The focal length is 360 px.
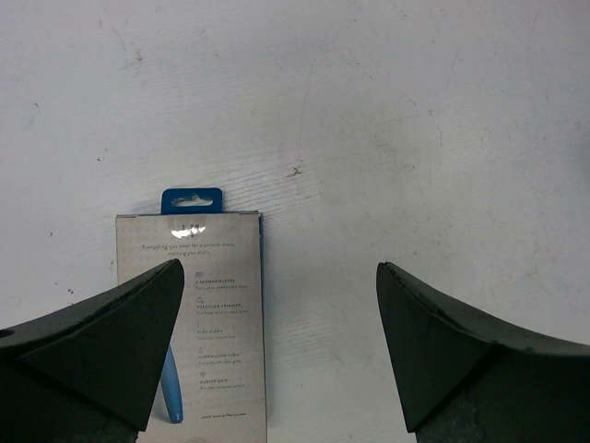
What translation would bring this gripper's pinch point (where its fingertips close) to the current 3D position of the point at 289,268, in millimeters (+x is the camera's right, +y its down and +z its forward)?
(1, 21, 174)

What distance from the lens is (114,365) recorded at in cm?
9.3

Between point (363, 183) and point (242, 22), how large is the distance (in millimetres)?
179

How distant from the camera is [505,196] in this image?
1.117ft

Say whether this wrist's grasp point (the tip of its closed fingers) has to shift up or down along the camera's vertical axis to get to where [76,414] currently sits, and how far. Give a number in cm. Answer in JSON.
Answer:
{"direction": "down", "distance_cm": 2.3}

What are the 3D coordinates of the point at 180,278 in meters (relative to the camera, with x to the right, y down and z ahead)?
(-0.045, 0.021, 0.145)

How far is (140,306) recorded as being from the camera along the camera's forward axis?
10.8 cm

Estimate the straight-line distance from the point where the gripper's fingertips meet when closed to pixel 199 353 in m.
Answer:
0.171

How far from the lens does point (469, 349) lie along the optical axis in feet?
0.236

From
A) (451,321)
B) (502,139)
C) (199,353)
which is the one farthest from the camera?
(502,139)

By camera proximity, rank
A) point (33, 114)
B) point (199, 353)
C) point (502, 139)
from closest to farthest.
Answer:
point (199, 353) < point (33, 114) < point (502, 139)

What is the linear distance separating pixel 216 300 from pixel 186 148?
134 mm

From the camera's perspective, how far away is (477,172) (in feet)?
1.110

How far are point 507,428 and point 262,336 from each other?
23.8 centimetres

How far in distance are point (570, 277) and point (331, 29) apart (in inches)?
12.85

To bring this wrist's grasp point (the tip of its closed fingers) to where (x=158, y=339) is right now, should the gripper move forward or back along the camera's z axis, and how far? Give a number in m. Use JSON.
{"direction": "back", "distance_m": 0.028}

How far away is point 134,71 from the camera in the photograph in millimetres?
313

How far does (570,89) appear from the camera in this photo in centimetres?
34.6

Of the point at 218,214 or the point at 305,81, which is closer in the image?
the point at 218,214

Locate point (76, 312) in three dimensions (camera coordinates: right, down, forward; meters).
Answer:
(-0.054, 0.022, 0.090)

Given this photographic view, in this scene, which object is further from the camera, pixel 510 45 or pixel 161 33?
pixel 510 45

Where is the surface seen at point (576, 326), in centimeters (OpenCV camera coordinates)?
(27.4, 9.7, 34.6)

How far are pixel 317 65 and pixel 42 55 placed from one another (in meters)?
0.237

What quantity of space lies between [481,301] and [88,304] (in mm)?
339

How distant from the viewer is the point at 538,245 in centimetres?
34.3

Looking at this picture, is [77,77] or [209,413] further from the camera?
[77,77]

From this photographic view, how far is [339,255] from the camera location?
1.074ft
